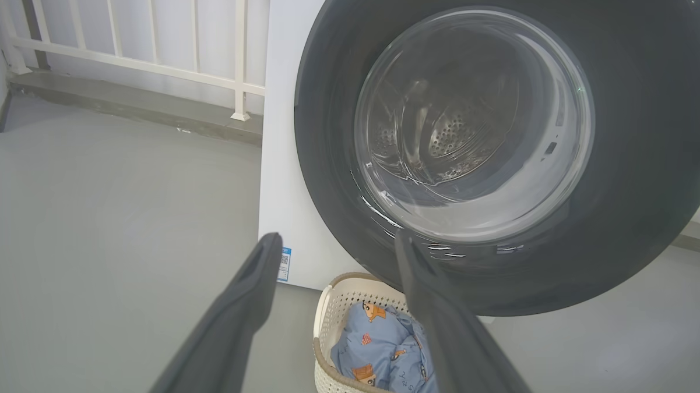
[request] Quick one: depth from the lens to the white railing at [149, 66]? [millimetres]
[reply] 1220
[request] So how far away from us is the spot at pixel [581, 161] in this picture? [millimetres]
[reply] 455
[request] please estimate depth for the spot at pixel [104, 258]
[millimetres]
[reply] 669
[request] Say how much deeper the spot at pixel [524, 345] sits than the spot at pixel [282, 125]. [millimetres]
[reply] 225
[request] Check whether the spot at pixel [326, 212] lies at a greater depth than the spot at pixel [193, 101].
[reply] Nope.
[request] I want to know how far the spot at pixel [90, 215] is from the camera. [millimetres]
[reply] 771
